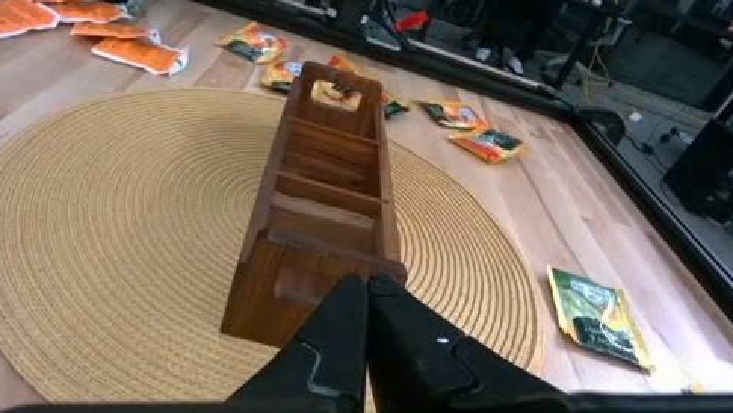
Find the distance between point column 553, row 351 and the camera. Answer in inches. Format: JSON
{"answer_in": 12.4}
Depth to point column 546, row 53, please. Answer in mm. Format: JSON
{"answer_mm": 4625}
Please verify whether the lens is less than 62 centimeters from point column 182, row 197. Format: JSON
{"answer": true}
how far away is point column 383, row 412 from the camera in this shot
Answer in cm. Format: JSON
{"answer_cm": 8.7}
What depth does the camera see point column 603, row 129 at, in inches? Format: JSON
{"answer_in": 28.8}
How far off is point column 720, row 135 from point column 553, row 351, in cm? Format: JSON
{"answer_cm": 360.6}
